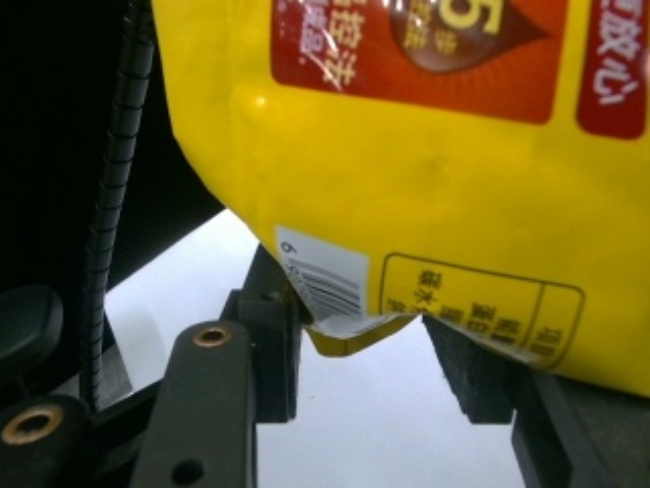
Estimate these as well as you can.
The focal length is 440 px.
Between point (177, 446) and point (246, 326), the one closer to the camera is point (177, 446).
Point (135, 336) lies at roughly 37.4 cm from the camera.
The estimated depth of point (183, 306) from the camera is 37.8 cm.
